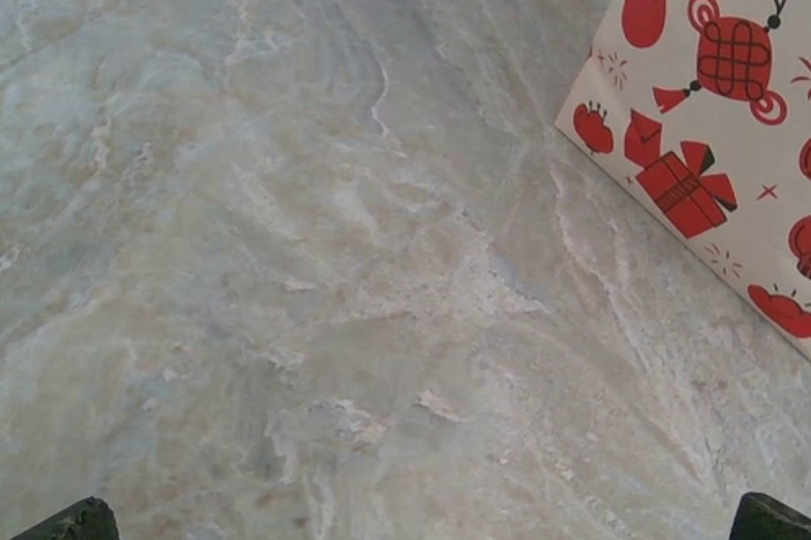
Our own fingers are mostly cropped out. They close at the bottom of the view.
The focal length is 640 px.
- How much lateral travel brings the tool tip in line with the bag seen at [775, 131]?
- 15.6 cm right
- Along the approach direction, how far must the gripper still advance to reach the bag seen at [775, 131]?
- about 21.3 cm
